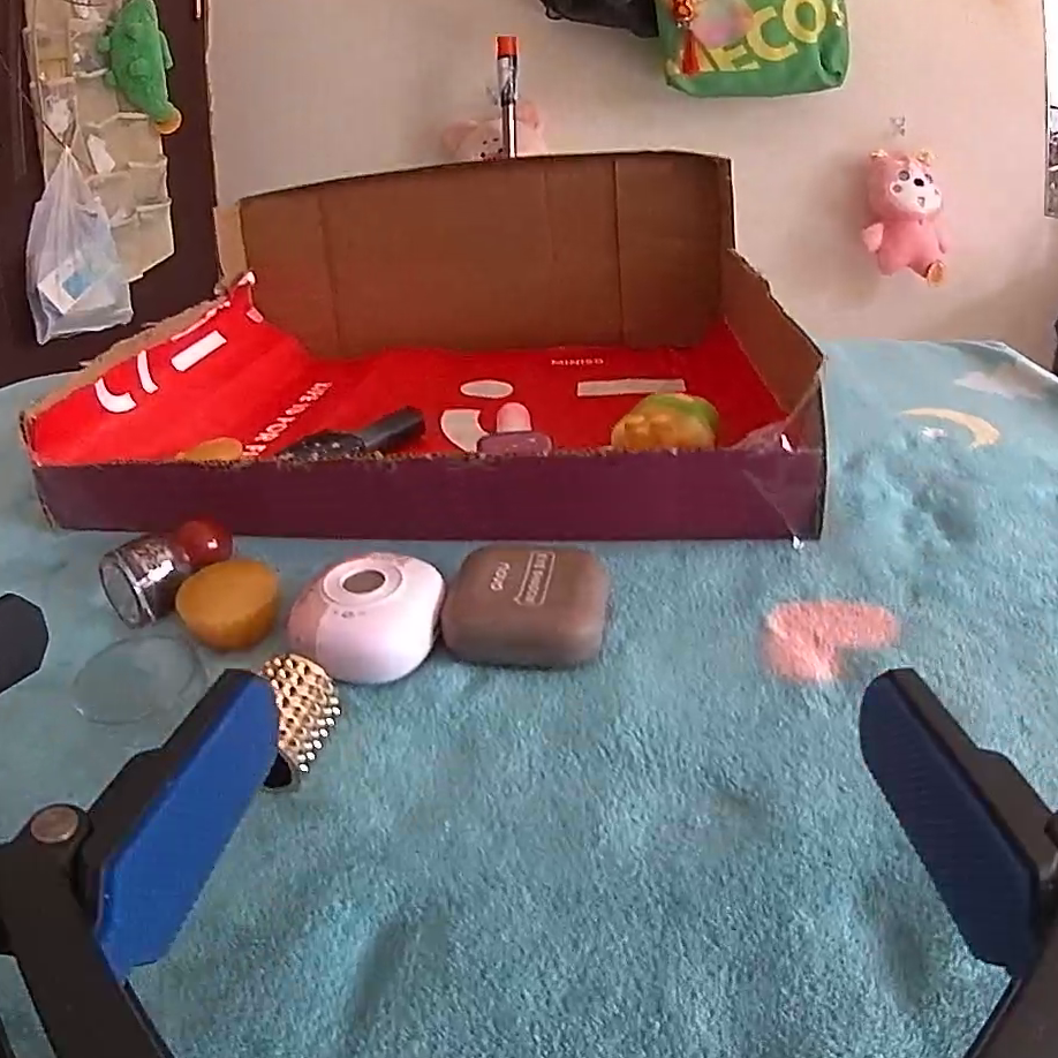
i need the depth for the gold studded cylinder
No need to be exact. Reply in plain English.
That's 0.16 m.

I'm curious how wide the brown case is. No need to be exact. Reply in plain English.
0.05 m or so.

